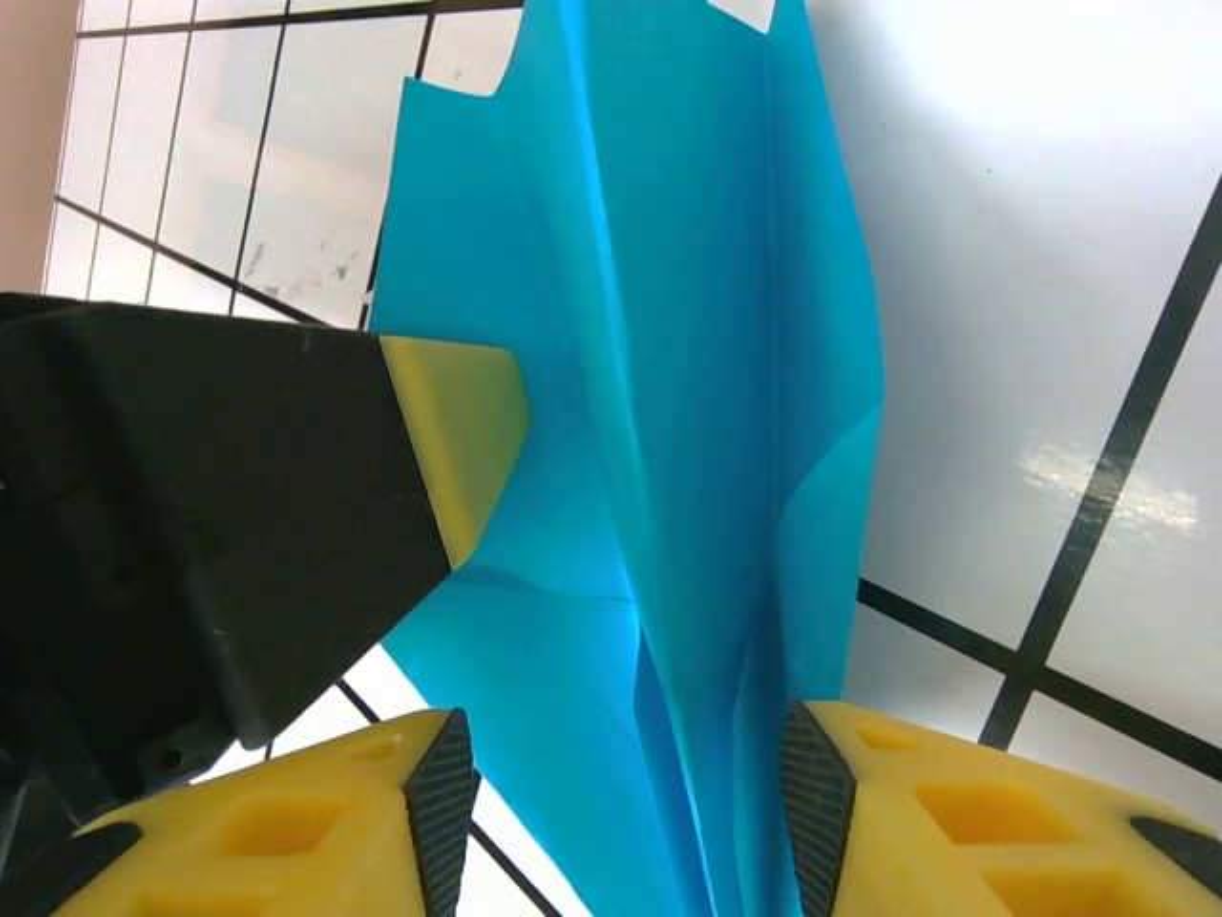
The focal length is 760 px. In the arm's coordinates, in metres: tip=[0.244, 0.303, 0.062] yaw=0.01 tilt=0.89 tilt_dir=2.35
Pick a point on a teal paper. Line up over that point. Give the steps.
Teal paper: pixel (739, 297)
Spot straight below the gripper: (772, 702)
Error right in the picture ~ -0.001 m
Error up in the picture ~ 0.066 m
Picture right, in the arm's axes = (cos(yaw), sin(yaw)) = (cos(0.01), sin(0.01)) = (1.000, 0.010)
Picture up, in the arm's axes = (-sin(yaw), cos(yaw)) = (-0.010, 1.000)
Move = error right * picture right + error up * picture up = -0.001 * (1.000, 0.010) + 0.066 * (-0.010, 1.000) = (-0.002, 0.066) m
Goal = tip + move = (0.244, 0.303) + (-0.002, 0.066) = (0.242, 0.369) m
Distance to move = sqrt((-0.002)**2 + 0.066**2) = 0.066 m
Lined up before moving (within 0.02 m)? 0.066 >= 0.02, so no
